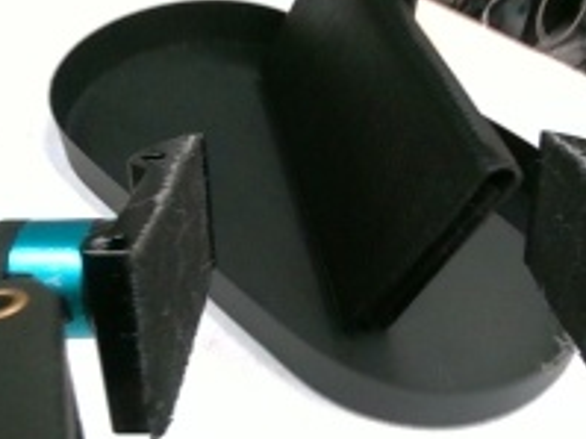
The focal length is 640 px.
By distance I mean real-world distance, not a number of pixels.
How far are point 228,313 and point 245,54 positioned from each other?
18.9 centimetres

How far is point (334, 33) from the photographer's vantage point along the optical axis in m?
0.301

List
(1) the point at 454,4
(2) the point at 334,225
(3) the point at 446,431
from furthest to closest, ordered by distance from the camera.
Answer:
(1) the point at 454,4
(2) the point at 334,225
(3) the point at 446,431

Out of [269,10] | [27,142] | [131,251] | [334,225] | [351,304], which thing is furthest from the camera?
[269,10]

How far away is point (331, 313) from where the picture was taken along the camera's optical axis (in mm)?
267

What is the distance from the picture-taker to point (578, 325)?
3.89 inches

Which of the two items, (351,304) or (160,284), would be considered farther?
(351,304)

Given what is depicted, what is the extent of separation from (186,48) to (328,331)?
21.7 centimetres

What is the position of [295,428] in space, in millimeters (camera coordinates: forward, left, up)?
(235, -1, -77)

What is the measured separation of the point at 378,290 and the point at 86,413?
11.8cm

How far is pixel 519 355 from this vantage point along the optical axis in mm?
253

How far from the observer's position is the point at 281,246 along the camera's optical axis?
29.4cm

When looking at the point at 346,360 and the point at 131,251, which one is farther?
the point at 346,360

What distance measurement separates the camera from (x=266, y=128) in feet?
1.146

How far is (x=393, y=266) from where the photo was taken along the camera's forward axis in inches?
9.30

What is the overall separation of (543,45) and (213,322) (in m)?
1.524

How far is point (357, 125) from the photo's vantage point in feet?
0.889

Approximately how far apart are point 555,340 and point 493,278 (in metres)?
0.038

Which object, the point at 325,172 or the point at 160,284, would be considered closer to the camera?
the point at 160,284

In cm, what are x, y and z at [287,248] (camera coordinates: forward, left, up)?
(29.2, 0.2, -1.3)

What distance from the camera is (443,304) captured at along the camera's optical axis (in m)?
0.271

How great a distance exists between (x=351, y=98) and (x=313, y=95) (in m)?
0.037

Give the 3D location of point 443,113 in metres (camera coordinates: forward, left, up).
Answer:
(0.222, -0.053, 0.037)
